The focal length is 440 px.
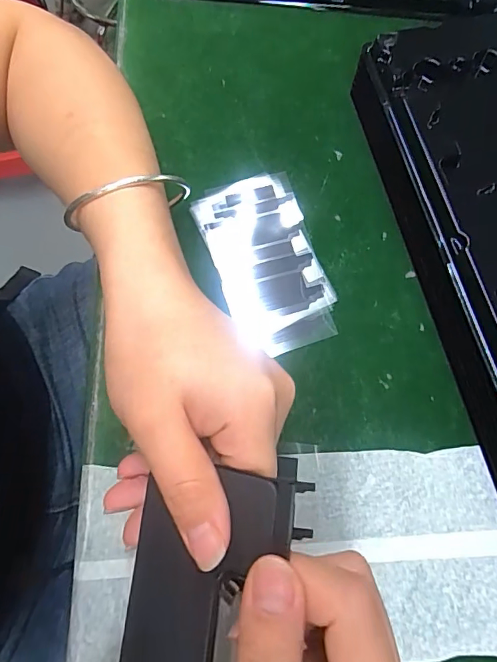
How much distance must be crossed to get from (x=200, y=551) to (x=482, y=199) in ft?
0.687

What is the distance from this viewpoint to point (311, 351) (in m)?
0.260

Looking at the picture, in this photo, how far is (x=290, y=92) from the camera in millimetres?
298

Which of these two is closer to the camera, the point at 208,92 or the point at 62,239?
the point at 208,92

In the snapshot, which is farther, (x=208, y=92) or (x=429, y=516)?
(x=208, y=92)

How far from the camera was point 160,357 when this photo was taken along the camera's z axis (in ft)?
0.539

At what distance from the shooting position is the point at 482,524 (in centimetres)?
24.0

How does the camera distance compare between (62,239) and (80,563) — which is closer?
(80,563)

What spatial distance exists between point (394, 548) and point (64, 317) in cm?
38.8

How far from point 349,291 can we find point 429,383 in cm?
6.8

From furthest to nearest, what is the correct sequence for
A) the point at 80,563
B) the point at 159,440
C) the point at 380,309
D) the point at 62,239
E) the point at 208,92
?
the point at 62,239 → the point at 208,92 → the point at 380,309 → the point at 80,563 → the point at 159,440

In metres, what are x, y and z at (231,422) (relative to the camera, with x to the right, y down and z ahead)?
(-0.005, 0.030, 0.162)

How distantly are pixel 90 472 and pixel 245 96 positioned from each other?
0.256 meters

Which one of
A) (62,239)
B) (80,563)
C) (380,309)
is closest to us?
(80,563)

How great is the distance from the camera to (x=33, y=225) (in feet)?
3.736

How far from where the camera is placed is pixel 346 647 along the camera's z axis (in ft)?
0.465

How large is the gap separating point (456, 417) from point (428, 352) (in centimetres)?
3.7

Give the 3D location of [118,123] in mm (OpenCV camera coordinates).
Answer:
(-69, -111, 225)

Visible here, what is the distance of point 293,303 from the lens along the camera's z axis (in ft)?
0.868

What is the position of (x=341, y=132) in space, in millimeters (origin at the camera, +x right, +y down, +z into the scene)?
(66, -140, 291)

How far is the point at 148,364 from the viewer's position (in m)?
0.164

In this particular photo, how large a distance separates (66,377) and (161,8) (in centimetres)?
35.3

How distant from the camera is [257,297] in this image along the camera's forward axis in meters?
0.266
